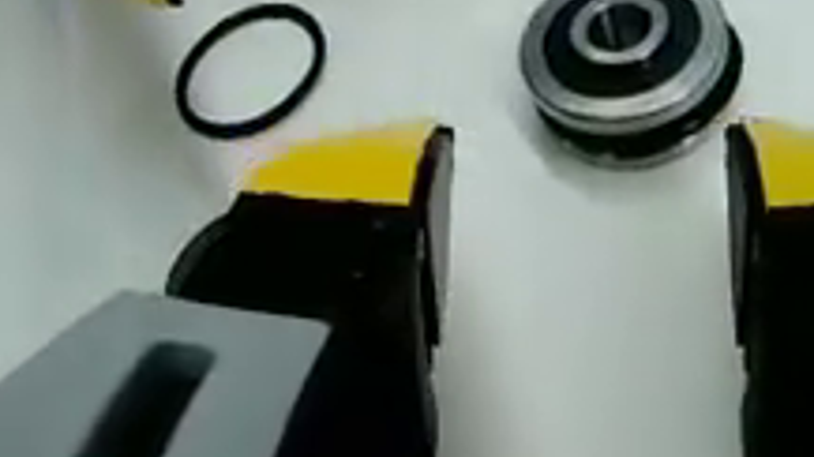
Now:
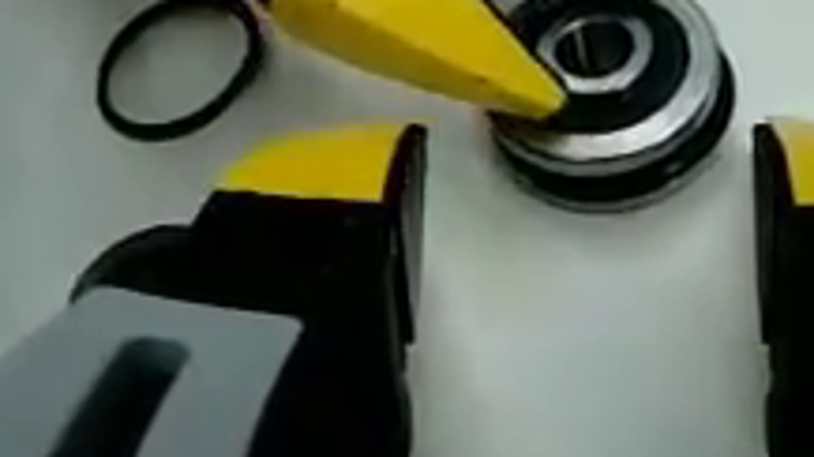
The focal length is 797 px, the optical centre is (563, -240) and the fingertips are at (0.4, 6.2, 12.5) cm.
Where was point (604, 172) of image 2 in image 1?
[627, 130]
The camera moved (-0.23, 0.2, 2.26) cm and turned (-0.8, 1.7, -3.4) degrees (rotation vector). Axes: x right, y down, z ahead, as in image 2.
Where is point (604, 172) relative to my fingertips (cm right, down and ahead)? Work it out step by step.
In image 1: (627, 130)
Lens distortion: large, but it mostly cancels out here
With the camera's turn undone = (627, 130) rotated by (0.8, -1.7, 3.4) degrees = (581, 118)
Parallax in y = 118 - 172 = -54 px
Pixels from centre = 118 - (-240) = 358 px
Depth = (focal length * move down - pixels from centre * move ahead) / parallax = (797 * 0.2 - 358 * 2.26) / (-54) = (159.4 - 809.08) / (-54) = -649.68 / (-54) = 12.0 cm
Right of the camera ≈ 0.7 cm
Down from the camera ≈ 6.9 cm
From the fingertips = (right, down, depth) - fingertips = (0.7, 6.9, 12.0) - (0.4, 6.2, 12.5) = (0.3, 0.7, -0.5) cm
Between the fingers? yes
